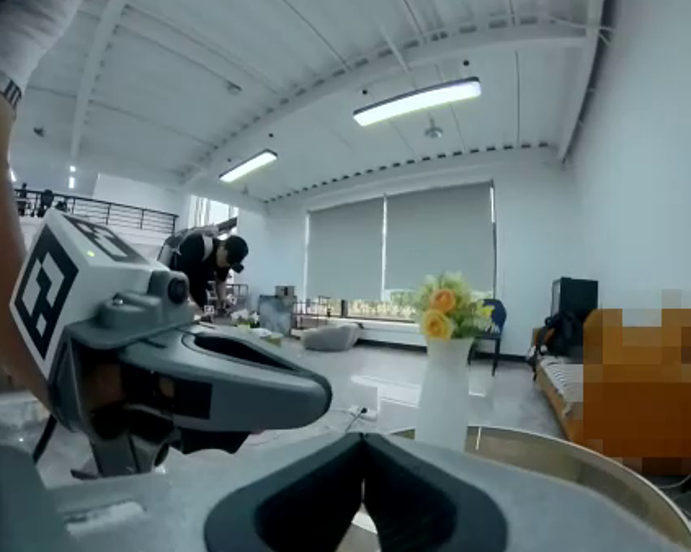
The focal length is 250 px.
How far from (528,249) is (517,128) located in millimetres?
1605

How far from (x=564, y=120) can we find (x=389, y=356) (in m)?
3.807

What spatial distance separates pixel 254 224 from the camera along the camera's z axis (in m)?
5.701

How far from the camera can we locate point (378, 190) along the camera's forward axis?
429.8cm

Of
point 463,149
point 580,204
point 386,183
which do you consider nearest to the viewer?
point 580,204

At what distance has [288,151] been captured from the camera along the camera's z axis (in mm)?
3574

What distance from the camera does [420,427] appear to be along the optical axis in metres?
0.367

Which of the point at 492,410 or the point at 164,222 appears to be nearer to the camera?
the point at 492,410

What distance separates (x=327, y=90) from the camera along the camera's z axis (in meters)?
2.235

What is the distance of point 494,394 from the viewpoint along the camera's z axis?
1.791 metres

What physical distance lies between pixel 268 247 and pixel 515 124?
492.6 centimetres

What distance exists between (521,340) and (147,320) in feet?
12.271

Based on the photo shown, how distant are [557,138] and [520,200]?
102.8cm

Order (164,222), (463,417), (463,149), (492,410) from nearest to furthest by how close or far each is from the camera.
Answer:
(463,417) < (492,410) < (463,149) < (164,222)

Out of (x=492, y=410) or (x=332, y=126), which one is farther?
(x=332, y=126)

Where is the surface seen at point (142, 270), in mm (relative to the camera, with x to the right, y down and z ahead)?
(-133, -7, 140)

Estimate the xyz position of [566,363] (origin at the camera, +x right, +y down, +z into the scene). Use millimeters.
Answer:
(1471, 545, 1215)

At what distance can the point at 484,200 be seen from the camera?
3355 millimetres

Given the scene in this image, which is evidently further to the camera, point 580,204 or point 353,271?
point 353,271

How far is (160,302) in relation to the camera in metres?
0.141

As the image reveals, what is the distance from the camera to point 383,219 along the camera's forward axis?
4235 millimetres

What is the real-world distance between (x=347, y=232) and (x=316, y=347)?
216.9 centimetres

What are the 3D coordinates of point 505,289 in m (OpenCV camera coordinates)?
(2.192, 0.145, 2.993)
